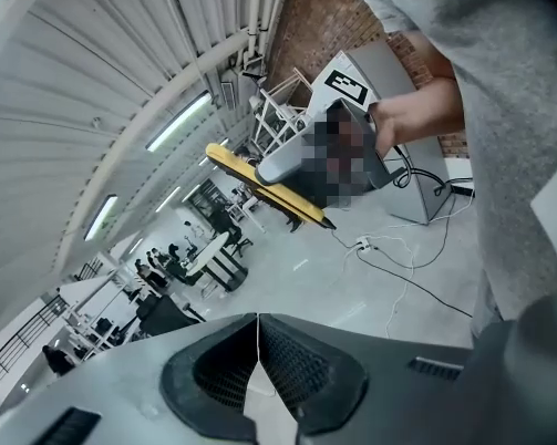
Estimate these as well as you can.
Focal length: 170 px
| real distance point <403, 269> to point <124, 210> (cm) | 561 |
| real distance point <226, 112> to point <342, 219> (cm) | 377 |
| real distance point <198, 176> to point <115, 180> (cm) | 259 |
| point <198, 176> depth (cm) | 471 |
| distance camera to point <226, 112> (cm) | 375 |
| greater camera distance (point <124, 210>, point <403, 269>) | point <124, 210> |
| lens-to-point <115, 127> distance (cm) | 141 |
| point <115, 180> depth estimate (cm) | 225 |
